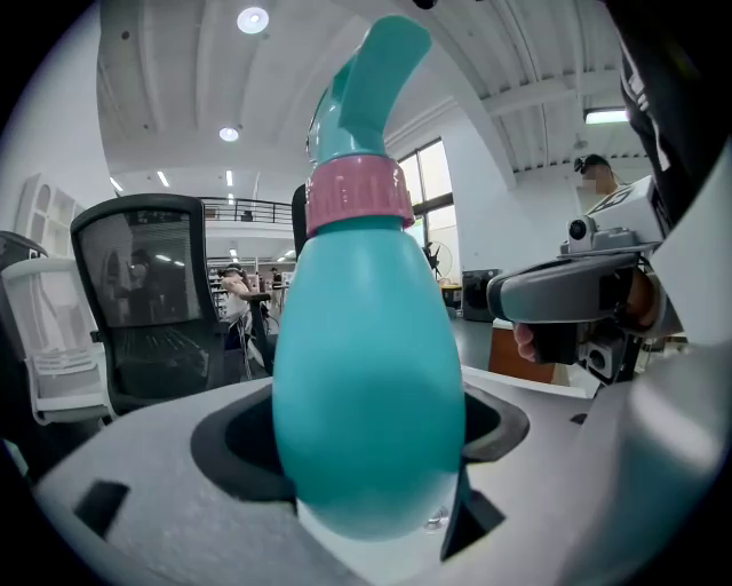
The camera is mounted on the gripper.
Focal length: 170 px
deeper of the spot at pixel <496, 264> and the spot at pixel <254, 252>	spot at pixel <254, 252>
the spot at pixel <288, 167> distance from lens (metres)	4.51
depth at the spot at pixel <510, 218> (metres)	2.45
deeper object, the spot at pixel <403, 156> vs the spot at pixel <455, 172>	spot at pixel <403, 156>
